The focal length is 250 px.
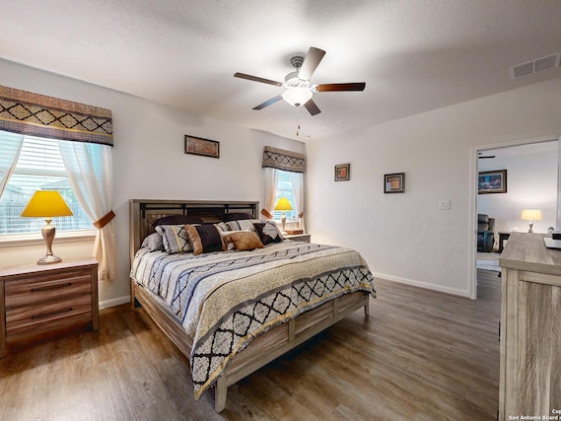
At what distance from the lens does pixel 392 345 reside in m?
2.24

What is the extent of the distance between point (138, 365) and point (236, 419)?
0.99 meters

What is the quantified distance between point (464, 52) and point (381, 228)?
8.72 ft

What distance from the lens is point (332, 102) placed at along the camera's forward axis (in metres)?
3.34

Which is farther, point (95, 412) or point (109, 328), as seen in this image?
point (109, 328)

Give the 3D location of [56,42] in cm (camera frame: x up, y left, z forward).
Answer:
(144, 193, 211)

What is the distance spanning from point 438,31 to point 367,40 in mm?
535

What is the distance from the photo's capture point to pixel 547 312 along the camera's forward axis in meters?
1.04

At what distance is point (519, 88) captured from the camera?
300 cm

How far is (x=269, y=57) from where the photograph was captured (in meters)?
2.33

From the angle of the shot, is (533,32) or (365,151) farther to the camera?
(365,151)

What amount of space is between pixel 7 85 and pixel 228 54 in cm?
222

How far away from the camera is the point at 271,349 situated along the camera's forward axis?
184 centimetres

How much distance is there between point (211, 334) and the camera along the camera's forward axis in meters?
1.50

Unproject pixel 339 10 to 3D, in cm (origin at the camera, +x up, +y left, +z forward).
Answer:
(143, -42, 178)

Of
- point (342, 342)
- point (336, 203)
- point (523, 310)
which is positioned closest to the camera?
point (523, 310)

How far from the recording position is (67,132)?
8.65ft

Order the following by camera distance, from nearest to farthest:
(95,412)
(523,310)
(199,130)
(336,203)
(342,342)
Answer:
(523,310), (95,412), (342,342), (199,130), (336,203)

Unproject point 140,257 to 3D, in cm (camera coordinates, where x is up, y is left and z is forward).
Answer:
(-53, 157, 276)

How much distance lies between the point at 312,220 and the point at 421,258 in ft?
7.15

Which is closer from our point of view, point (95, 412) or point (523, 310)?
point (523, 310)

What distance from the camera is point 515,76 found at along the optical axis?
2692 millimetres

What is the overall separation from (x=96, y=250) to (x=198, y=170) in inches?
67.1
